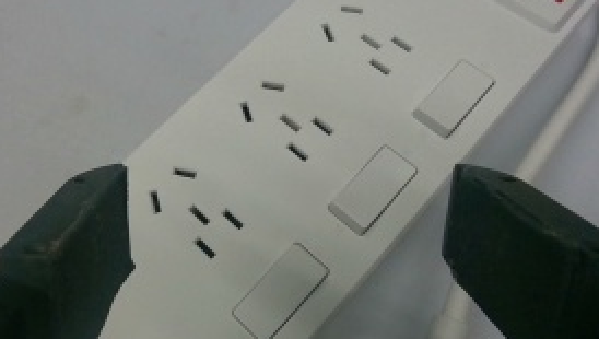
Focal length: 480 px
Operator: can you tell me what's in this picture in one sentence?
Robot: a close-up of a white power strip with rows of slotted sockets and rocker switches, seen between two dark gripper fingers, with a white cable off to the right.
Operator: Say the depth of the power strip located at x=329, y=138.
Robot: 165 millimetres
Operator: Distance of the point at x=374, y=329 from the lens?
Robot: 167 millimetres
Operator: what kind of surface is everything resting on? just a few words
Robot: a plain, pale grey surface
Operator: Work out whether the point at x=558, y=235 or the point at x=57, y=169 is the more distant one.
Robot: The point at x=57, y=169
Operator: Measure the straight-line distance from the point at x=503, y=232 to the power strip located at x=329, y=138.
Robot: 86 millimetres
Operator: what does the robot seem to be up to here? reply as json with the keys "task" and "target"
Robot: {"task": "possibly reaching toward a power strip, maybe to press a switch or plug something in", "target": "white power strip"}
